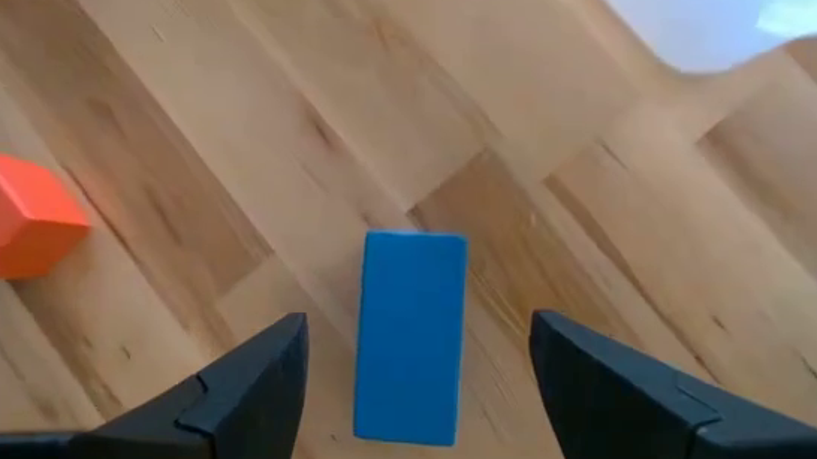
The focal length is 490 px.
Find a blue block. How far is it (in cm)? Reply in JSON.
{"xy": [415, 262], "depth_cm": 14.1}
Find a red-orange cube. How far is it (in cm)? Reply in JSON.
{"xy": [5, 219], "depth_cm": 15.3}
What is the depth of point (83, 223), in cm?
17.8
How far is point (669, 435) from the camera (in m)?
0.062
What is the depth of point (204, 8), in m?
0.183
